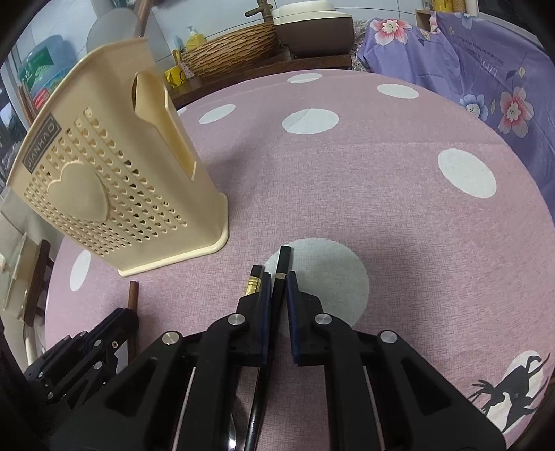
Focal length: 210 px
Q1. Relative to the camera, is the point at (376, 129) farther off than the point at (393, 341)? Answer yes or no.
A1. yes

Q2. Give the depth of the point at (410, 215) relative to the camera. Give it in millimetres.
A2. 134 mm

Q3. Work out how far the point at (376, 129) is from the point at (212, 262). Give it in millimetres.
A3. 211 mm

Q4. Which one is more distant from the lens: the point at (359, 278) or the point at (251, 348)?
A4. the point at (359, 278)

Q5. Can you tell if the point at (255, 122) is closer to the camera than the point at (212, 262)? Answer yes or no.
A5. no

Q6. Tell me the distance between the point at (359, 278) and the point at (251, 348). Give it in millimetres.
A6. 80 mm

